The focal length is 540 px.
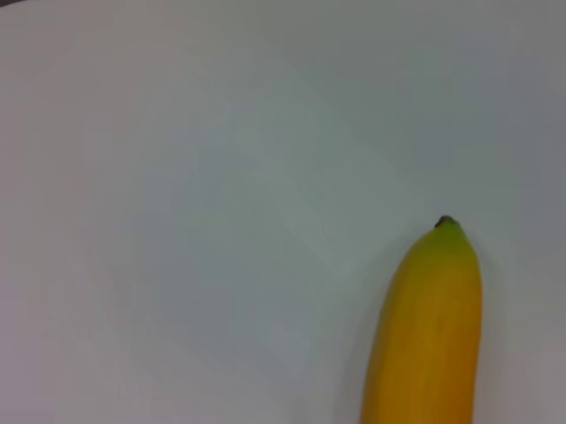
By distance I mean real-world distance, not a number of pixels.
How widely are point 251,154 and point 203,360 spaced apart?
110 mm

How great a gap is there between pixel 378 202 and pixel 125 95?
16.3cm

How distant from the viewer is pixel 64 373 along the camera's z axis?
225 mm

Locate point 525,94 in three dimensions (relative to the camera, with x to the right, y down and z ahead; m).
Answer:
(0.126, -0.061, 0.276)

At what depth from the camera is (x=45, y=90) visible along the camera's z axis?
32.7 cm

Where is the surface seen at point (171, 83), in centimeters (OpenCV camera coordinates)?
(-6.2, -7.7, 31.7)

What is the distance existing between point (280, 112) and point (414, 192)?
0.286ft

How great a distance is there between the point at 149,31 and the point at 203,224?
6.20 inches

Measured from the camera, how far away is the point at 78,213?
0.893ft

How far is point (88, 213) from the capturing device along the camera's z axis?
0.890ft

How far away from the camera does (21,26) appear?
365 mm

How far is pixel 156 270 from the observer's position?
246 mm

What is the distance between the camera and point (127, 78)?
324 mm

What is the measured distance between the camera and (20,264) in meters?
0.260

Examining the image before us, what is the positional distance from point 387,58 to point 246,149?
98 mm

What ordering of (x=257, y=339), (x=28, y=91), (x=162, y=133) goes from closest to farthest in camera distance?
1. (x=257, y=339)
2. (x=162, y=133)
3. (x=28, y=91)

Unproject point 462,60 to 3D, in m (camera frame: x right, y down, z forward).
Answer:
(0.101, -0.084, 0.295)

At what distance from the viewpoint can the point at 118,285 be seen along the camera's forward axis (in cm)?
24.5

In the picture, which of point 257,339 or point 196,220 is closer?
point 257,339

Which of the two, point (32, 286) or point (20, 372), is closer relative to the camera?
point (20, 372)

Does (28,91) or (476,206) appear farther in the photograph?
(28,91)

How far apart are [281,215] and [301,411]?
0.090 metres

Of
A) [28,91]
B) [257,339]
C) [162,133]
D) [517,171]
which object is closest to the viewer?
[257,339]
